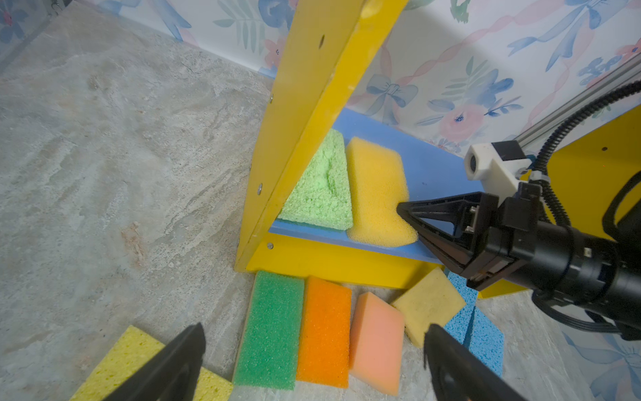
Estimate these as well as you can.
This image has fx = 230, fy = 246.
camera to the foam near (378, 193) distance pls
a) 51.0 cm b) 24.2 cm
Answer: b
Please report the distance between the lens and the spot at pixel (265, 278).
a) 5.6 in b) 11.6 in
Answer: b
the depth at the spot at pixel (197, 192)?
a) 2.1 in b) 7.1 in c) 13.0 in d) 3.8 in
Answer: c
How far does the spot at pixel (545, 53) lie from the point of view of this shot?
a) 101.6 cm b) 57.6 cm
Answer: b
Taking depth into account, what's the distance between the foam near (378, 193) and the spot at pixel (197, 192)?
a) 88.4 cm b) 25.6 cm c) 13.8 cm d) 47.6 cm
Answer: b
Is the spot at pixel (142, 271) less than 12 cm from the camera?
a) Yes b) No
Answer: b
